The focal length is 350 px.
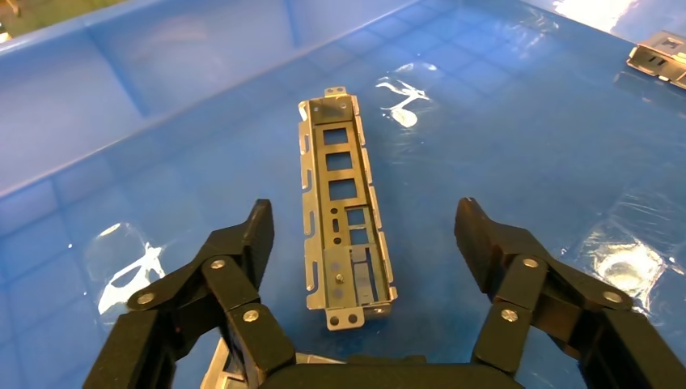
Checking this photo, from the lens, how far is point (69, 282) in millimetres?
177

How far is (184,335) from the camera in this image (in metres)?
0.103

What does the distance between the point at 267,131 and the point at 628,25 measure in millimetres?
284

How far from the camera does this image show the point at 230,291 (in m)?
0.097

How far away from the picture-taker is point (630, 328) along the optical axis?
8.5 centimetres

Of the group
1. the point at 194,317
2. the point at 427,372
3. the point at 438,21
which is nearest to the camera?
the point at 427,372

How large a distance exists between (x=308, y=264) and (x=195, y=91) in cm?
16.4

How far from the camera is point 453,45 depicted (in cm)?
27.4

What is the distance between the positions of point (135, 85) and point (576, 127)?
0.913 ft

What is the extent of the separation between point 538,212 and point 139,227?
0.217m

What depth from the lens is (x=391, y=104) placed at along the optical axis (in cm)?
23.9

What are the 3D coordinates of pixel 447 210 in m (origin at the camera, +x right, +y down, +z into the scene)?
(0.056, 0.006, 0.191)

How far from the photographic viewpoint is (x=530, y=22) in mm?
288

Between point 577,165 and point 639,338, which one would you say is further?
point 577,165

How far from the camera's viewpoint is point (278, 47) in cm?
26.4

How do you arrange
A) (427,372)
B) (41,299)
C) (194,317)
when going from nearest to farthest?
(427,372), (194,317), (41,299)

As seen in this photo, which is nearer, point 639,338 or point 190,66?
point 639,338

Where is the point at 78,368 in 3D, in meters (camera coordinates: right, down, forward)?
(-0.118, 0.075, 0.154)

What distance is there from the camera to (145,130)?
23.5 cm

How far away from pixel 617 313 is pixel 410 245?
9.8cm

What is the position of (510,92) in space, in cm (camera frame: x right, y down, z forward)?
(11.5, -7.3, 24.1)

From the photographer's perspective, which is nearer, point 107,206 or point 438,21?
point 107,206
